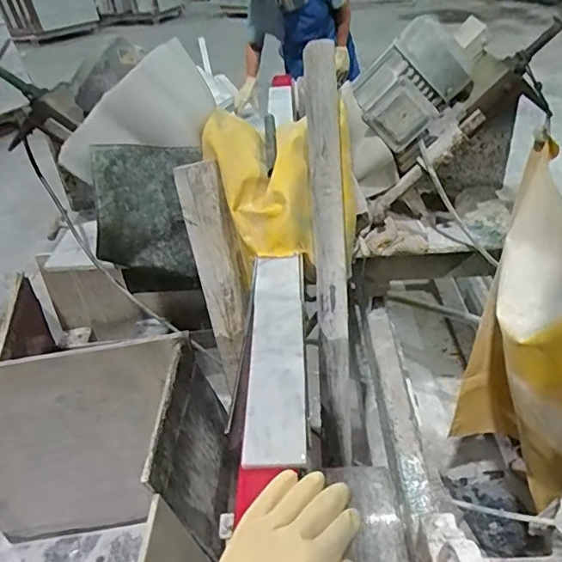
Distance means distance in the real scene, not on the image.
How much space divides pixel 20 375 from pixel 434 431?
113.4 cm

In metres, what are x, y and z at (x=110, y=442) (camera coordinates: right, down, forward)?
(-0.378, 0.357, 1.151)

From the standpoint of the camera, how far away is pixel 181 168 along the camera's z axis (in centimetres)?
96.0

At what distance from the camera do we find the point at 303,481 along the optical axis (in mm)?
564

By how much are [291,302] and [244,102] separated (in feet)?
6.437

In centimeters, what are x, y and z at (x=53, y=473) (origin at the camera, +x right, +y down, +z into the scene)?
(-51.5, 43.7, 117.5)

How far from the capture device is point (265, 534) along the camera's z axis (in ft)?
1.688

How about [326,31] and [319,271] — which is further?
[326,31]

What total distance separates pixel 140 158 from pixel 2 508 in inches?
34.35

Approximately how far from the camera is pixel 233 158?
103.7cm

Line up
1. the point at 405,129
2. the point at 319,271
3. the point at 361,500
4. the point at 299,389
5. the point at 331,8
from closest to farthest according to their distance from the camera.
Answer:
the point at 361,500
the point at 299,389
the point at 405,129
the point at 319,271
the point at 331,8

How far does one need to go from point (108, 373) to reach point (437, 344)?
3.868 ft

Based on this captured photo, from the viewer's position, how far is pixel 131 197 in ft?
3.127

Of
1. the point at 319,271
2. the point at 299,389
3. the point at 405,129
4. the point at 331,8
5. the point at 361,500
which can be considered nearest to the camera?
the point at 361,500

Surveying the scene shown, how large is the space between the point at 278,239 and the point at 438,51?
0.424m

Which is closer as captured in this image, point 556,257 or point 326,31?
point 556,257

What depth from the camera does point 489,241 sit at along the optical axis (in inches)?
41.13

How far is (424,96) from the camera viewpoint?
920 millimetres

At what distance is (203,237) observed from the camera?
1001mm

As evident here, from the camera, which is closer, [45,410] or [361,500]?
[361,500]

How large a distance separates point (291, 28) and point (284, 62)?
0.247 m

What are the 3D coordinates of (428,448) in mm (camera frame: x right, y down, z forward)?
(422, 479, 1487)

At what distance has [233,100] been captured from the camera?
8.079 ft
